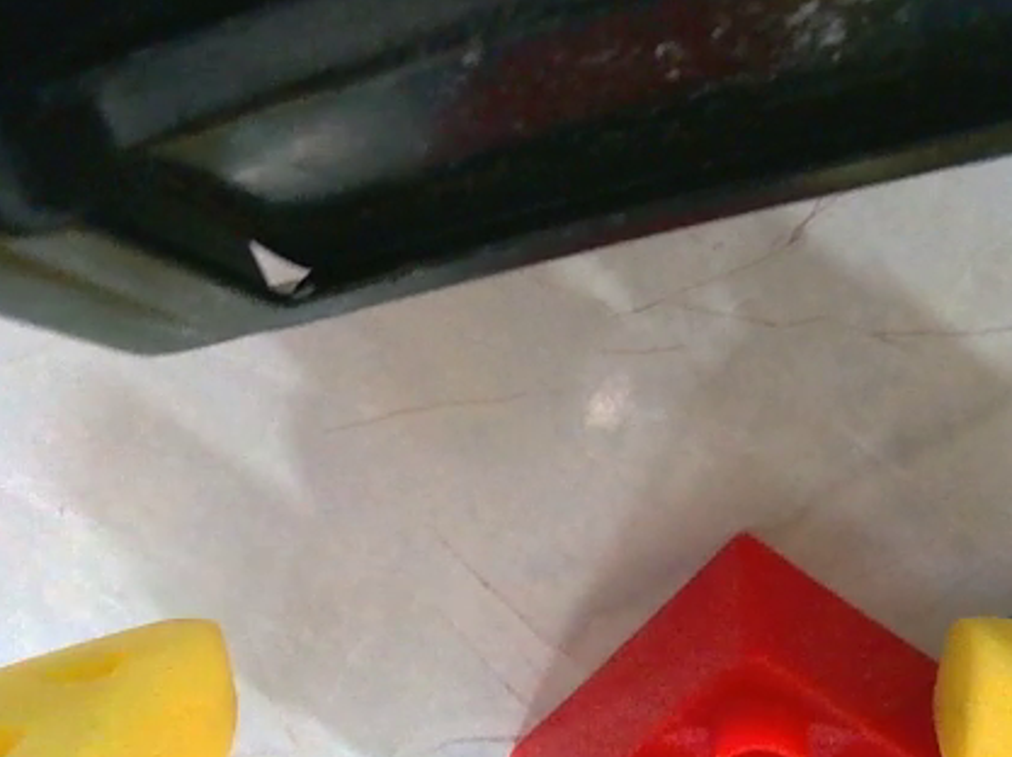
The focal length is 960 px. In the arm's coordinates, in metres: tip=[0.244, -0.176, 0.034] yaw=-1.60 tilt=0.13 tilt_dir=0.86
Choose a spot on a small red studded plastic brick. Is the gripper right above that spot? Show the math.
Small red studded plastic brick: at (748, 750)
Spot straight below the gripper: (599, 554)
Offset right in the image ~ 0.016 m
Offset up in the image ~ -0.004 m
Image right, in the arm's axes = (cos(yaw), sin(yaw)) = (cos(-1.60), sin(-1.60)) = (-0.029, -1.000)
Image up, in the arm's axes = (-sin(yaw), cos(yaw)) = (1.000, -0.029)
Move = offset right * image right + offset up * image up = 0.016 * (-0.029, -1.000) + (-0.004) * (1.000, -0.029) = (-0.004, -0.016) m
Target = tip + move = (0.244, -0.176) + (-0.004, -0.016) = (0.240, -0.192) m
Distance to move = sqrt((-0.004)**2 + (-0.016)**2) = 0.016 m
Lined up (within 0.02 m)? 0.016 < 0.02, so yes
